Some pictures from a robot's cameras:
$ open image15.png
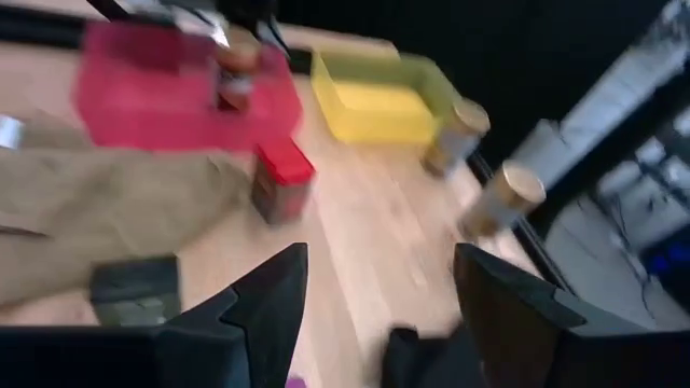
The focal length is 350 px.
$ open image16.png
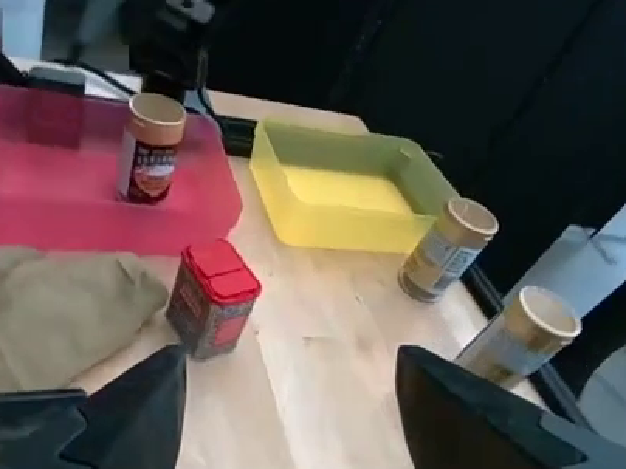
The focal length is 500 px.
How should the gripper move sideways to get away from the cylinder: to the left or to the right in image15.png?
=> left
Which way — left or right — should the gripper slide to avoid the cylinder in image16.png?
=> right
